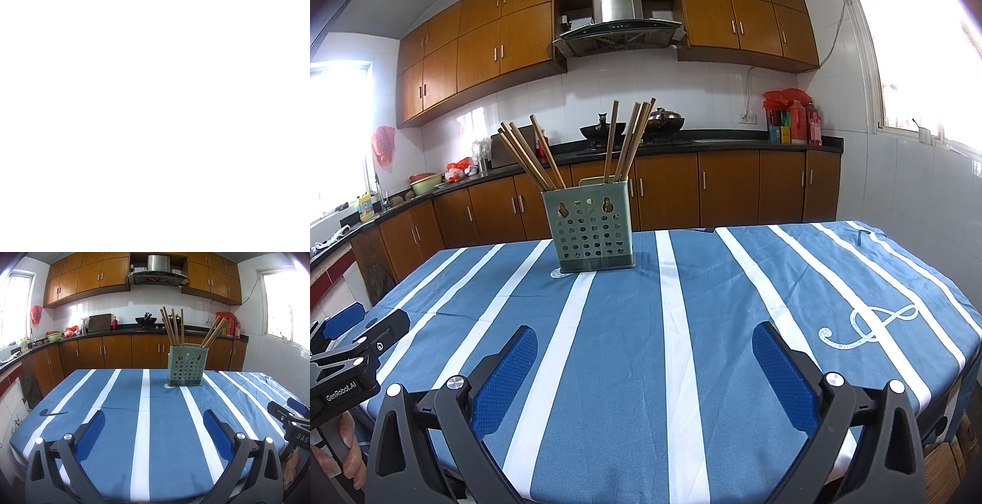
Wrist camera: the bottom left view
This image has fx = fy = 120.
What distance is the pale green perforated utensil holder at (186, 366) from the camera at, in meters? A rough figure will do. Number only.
0.40
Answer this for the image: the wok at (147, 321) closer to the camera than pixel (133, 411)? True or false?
False
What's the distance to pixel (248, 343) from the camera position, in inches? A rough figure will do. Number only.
62
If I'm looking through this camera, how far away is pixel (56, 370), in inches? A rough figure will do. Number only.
51
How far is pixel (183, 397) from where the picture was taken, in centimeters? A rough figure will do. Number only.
36
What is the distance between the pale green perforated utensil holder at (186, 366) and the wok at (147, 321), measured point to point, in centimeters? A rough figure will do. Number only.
138
